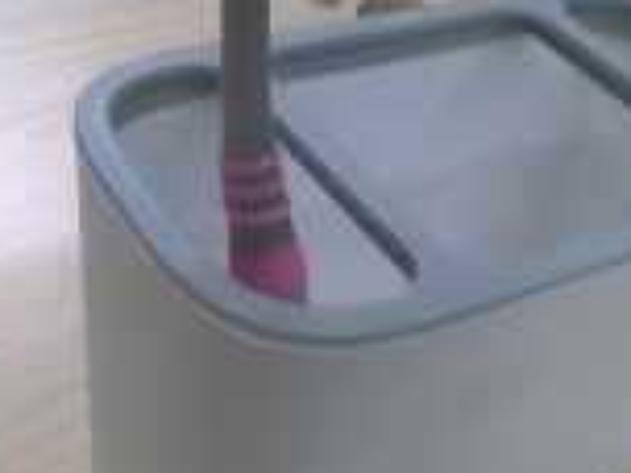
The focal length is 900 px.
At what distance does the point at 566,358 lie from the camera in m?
0.16

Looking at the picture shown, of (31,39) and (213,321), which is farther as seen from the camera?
(31,39)

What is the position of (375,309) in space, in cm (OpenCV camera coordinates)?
(0.8, 1.0, 12.3)

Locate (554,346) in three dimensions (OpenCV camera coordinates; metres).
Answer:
(0.039, 0.018, 0.151)

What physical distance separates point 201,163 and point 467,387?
6.7cm

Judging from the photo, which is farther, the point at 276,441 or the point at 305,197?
the point at 305,197

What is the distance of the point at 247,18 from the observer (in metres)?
0.10

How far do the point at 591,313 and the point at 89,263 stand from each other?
0.09 metres

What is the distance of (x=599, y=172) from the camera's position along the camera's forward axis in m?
0.22

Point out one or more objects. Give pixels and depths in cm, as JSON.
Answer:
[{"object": "holder", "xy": [359, 437], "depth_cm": 13.7}]

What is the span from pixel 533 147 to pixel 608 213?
2.5 centimetres

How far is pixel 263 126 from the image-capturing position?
112mm

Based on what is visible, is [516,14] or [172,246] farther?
[516,14]

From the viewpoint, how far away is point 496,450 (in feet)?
0.56

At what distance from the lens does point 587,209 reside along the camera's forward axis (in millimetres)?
235

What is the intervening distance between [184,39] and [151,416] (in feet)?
0.96

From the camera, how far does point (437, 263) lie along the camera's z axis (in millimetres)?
133

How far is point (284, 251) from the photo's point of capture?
12.0cm
